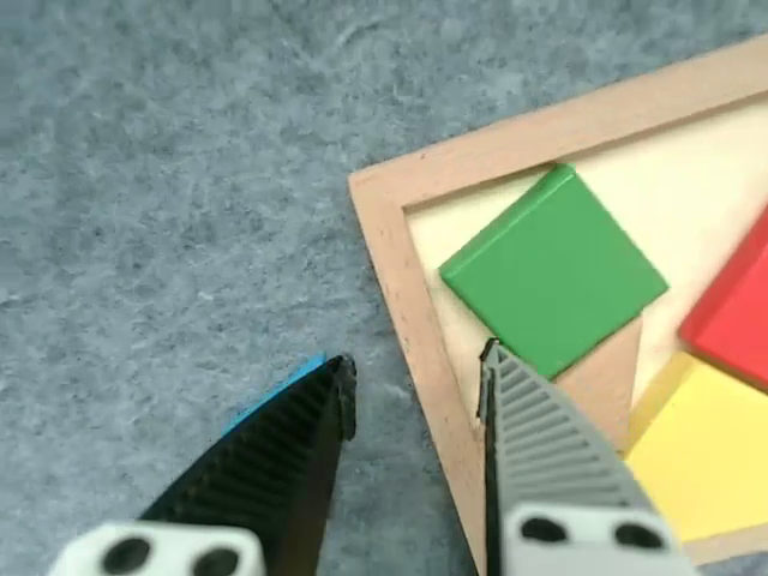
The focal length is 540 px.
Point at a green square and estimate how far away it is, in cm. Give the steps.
Position in the image: (553, 275)
Opposite edges: (491, 330), (616, 223)
Size in pixels = √((616 − 491)² + (330 − 223)²) = 165 px
Real size ≈ 3.4 cm
Distance from the camera = focal length × real size / size in pixels = 540 × 3.4 / 165 = 11.1 cm
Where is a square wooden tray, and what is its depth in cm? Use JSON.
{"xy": [694, 114], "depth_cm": 10.6}
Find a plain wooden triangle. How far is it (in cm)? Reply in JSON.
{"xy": [598, 383], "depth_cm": 12.2}
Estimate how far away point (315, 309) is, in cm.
13.0
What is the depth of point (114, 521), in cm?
15.0
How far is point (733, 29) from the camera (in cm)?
10.9
